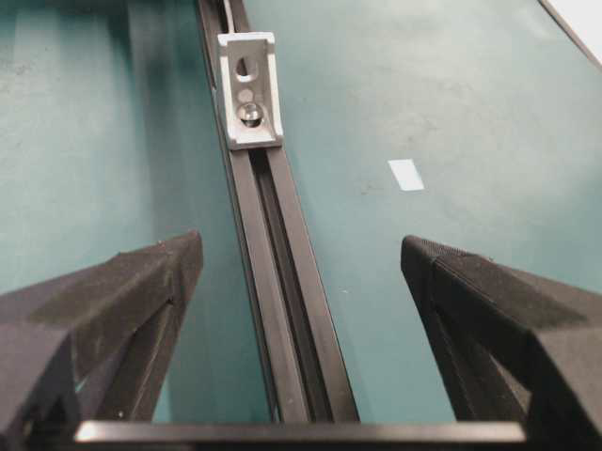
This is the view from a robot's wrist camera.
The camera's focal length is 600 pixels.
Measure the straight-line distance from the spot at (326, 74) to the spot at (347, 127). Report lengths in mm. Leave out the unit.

38

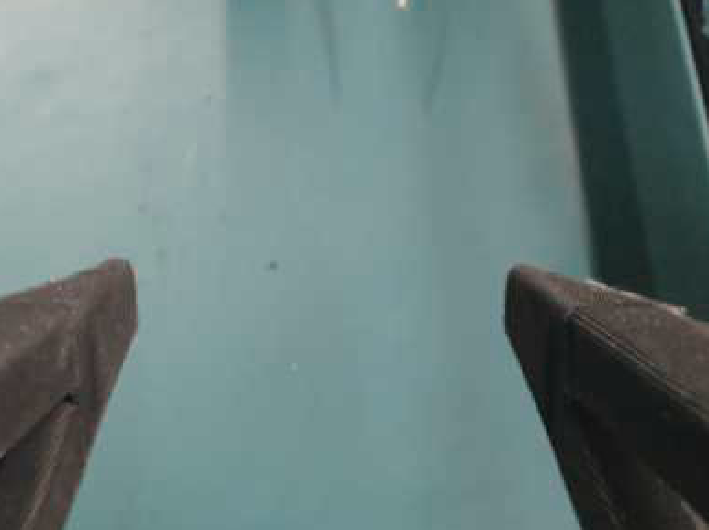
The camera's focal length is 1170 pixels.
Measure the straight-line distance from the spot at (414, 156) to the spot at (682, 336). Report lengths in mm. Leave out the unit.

167

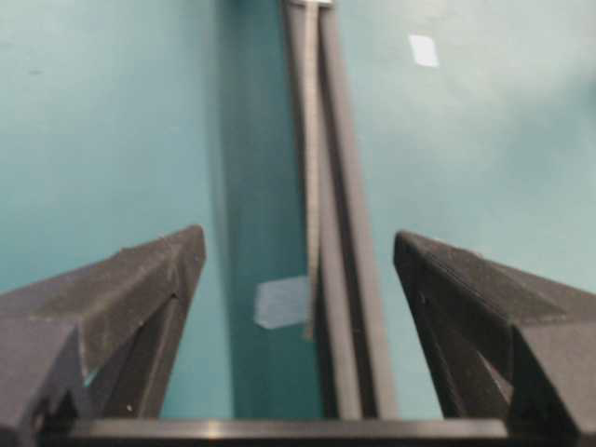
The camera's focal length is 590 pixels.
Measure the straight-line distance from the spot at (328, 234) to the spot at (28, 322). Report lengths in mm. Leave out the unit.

122

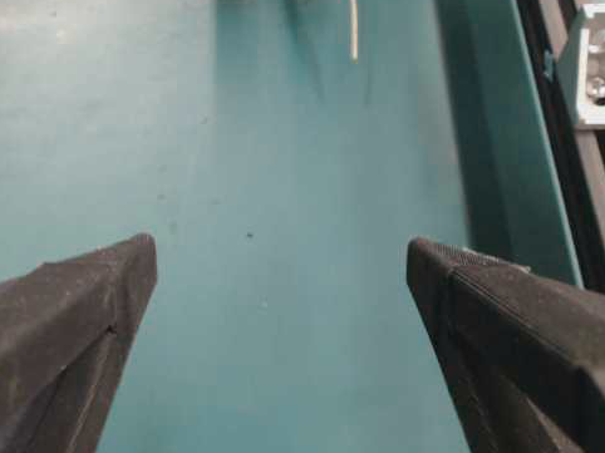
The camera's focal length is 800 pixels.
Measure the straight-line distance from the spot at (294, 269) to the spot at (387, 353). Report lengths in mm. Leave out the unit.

40

